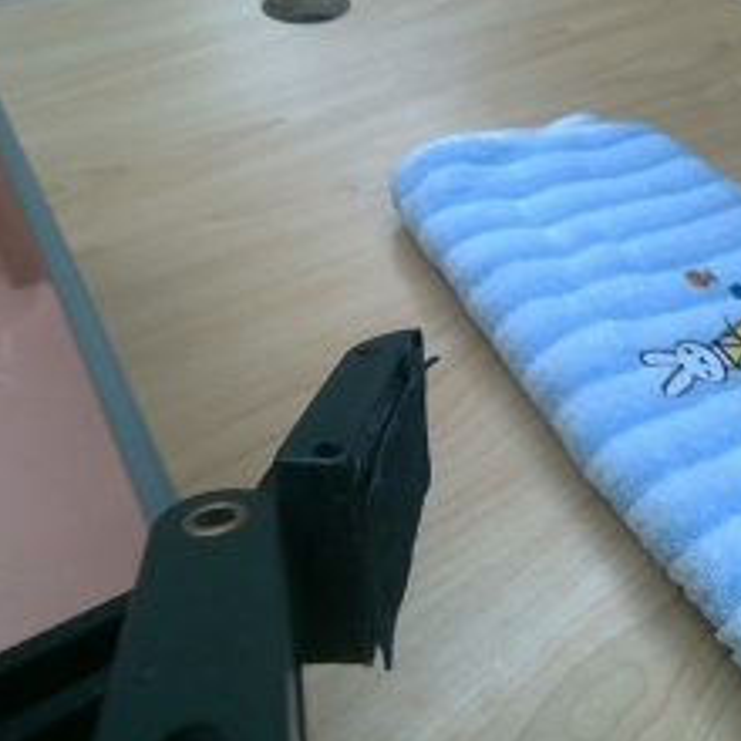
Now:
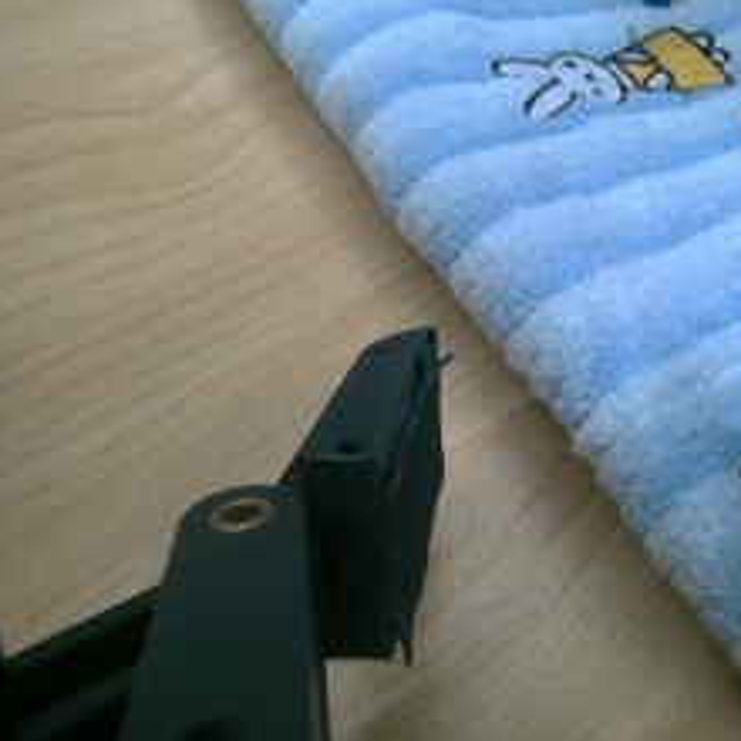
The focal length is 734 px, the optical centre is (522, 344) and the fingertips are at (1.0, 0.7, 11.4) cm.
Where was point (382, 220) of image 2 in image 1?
[574, 469]
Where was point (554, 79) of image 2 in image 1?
[679, 365]
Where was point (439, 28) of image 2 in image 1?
[605, 334]
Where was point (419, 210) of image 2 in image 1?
[604, 468]
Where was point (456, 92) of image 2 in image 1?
[620, 381]
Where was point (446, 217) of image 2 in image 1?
[623, 475]
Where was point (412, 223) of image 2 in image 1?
[599, 476]
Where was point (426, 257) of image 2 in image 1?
[607, 498]
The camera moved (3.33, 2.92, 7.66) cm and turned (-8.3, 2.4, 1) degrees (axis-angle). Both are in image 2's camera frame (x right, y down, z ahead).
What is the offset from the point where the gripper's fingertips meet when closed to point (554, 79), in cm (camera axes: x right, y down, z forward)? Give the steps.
Match in image 1: (679, 365)
Lens distortion: small
Without the rotation = (679, 365) rotated by (8.3, -2.4, -1) degrees = (647, 256)
Disparity in y = 256 − 79 = 177 px
Pixels from centre = 256 − 344 = -88 px
Depth = (focal length × move down − pixels from centre × move ahead) / disparity = (734 × 2.92 − (-88) × 7.66) / 177 = (2143.28 − (-674.08)) / 177 = 2817.36 / 177 = 15.9 cm
Right of the camera = (x − centre x) × depth / focal length = (554 − 522) × 15.9 / 734 = 0.7 cm
Down from the camera = (y − centre y) × depth / focal length = (79 − 344) × 15.9 / 734 = -5.7 cm
Offset = (right, down, depth) − fingertips = (0.7, -5.7, 15.9) − (1.0, 0.7, 11.4) = (-0.3, -6.4, 4.5) cm
Would closing now pinch that exact spot? no
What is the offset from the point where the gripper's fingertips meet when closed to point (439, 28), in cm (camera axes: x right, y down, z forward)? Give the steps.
Match in image 1: (605, 334)
Lens distortion: small
Without the rotation = (605, 334) rotated by (8.3, -2.4, -1) degrees = (574, 226)
Disparity in y = 226 − 28 = 198 px
Pixels from centre = 226 − 344 = -118 px
Depth = (focal length × move down − pixels from centre × move ahead) / disparity = (734 × 2.92 − (-118) × 7.66) / 198 = (2143.28 − (-903.88)) / 198 = 3047.16 / 198 = 15.4 cm
Right of the camera = (x − centre x) × depth / focal length = (439 − 522) × 15.4 / 734 = -1.7 cm
Down from the camera = (y − centre y) × depth / focal length = (28 − 344) × 15.4 / 734 = -6.6 cm
Offset = (right, down, depth) − fingertips = (-1.7, -6.6, 15.4) − (1.0, 0.7, 11.4) = (-2.7, -7.3, 4.0) cm
Would closing now pinch that exact spot? no
